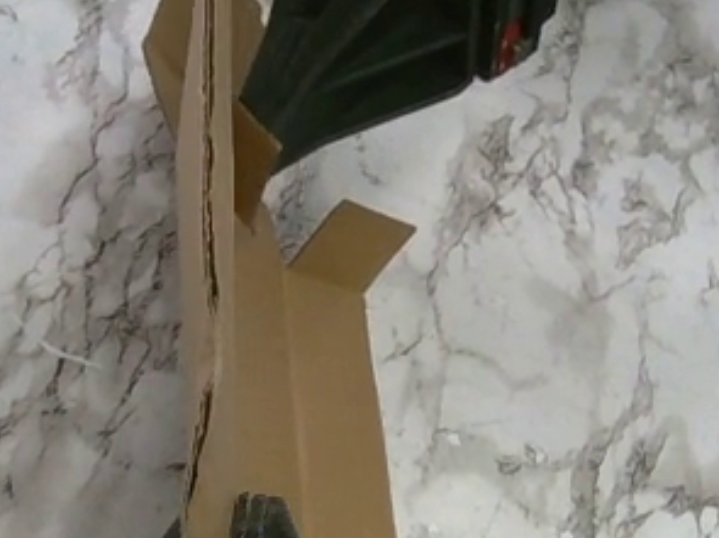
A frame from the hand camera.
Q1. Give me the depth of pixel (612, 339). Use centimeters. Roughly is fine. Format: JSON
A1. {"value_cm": 49}

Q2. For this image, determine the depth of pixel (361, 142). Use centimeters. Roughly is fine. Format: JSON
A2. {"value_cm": 48}

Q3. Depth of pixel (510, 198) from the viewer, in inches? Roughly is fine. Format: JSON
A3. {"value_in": 20}

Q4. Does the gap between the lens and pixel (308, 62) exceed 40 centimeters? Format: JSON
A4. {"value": false}

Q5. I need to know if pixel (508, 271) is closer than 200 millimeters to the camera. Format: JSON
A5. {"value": false}

